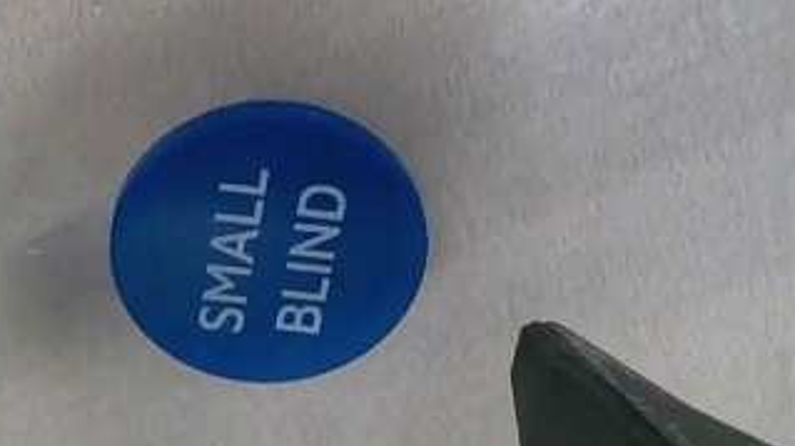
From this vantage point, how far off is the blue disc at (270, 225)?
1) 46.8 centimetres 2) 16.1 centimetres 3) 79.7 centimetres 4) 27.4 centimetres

2)

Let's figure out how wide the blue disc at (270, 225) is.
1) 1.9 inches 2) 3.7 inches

1)

